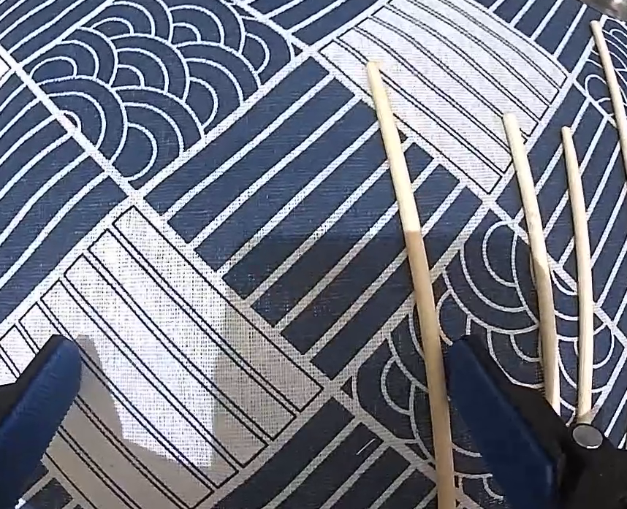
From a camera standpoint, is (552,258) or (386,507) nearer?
(386,507)

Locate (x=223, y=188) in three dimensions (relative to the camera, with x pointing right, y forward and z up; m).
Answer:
(-0.026, 0.126, 0.019)

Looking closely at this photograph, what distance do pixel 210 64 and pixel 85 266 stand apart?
3.01 inches

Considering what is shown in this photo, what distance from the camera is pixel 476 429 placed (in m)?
0.09

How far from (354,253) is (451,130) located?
0.05 metres

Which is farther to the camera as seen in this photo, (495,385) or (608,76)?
(608,76)

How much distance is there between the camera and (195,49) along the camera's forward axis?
5.39 inches

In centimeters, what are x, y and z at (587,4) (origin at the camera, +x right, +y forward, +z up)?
(14.2, 16.9, 11.9)

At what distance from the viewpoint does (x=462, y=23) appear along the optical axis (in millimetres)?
153

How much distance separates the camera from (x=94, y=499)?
0.10 metres

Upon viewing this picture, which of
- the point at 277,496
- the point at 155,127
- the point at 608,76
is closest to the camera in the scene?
the point at 277,496

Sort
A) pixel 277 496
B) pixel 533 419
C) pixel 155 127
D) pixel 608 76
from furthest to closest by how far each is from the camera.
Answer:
pixel 608 76, pixel 155 127, pixel 277 496, pixel 533 419

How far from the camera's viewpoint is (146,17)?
13.9cm

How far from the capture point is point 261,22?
5.60 inches

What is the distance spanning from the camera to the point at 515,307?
0.13 meters

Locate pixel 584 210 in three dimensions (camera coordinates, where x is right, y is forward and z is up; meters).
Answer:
(0.094, 0.135, 0.013)

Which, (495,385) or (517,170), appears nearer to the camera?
(495,385)

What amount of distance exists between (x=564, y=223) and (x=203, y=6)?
5.85 inches

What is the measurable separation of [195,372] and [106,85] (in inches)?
3.81

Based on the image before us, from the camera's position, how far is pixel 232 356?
0.12 meters

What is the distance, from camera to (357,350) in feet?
0.39

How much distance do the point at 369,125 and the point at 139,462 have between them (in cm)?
12.0

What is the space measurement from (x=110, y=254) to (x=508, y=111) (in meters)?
0.14
